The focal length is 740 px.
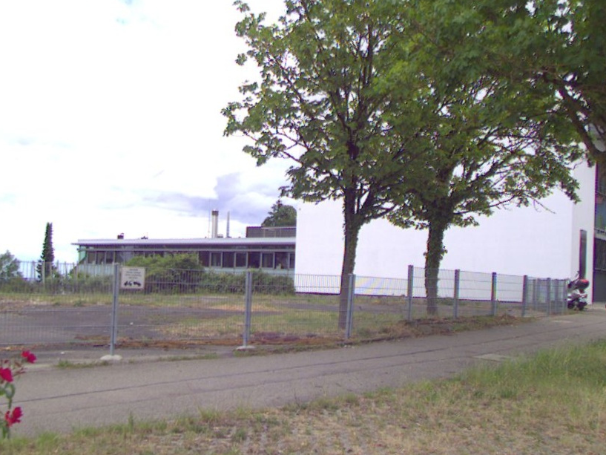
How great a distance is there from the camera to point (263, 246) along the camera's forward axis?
5861cm

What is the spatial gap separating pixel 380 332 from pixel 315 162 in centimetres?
375

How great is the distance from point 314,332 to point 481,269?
19.1 m

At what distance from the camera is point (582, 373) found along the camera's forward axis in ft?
31.5

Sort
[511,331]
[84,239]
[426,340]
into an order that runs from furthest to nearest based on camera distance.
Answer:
[84,239], [511,331], [426,340]

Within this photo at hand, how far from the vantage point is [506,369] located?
9.83 metres

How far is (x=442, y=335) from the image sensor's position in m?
14.6

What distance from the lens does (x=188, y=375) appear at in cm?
865

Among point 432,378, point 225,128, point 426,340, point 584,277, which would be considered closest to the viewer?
point 432,378

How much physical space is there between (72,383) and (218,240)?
53114mm

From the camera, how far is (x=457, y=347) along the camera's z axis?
500 inches

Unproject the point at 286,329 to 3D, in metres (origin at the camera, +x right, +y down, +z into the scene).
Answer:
(-0.36, 2.05, 15.30)

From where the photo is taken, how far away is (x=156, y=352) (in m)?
10.5

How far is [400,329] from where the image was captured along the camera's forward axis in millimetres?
14548

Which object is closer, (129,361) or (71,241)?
(129,361)

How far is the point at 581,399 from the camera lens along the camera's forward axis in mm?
8238

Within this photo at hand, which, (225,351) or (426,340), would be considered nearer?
(225,351)

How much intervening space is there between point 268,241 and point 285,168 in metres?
43.3

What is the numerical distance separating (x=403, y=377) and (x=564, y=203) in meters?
23.4

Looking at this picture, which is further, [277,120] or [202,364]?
[277,120]

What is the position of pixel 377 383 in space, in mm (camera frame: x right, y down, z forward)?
(837, 1741, 8641)

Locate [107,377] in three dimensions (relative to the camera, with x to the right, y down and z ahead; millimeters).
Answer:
(-2252, 1664, 8223)

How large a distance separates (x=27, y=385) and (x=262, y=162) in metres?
10.4
